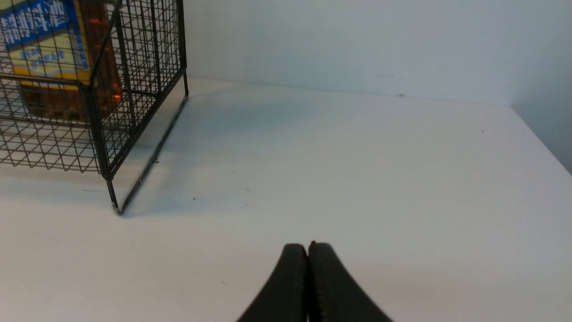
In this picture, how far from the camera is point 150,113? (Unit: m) It's about 0.432 m away.
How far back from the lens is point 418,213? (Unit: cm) It's 39.6 cm away.
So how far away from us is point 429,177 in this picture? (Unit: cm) Looks like 45.0 cm.
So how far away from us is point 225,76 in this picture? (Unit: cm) The camera is 61.4 cm from point 225,76.
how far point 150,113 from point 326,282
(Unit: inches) It's about 15.2 in.
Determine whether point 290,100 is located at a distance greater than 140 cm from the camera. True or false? false
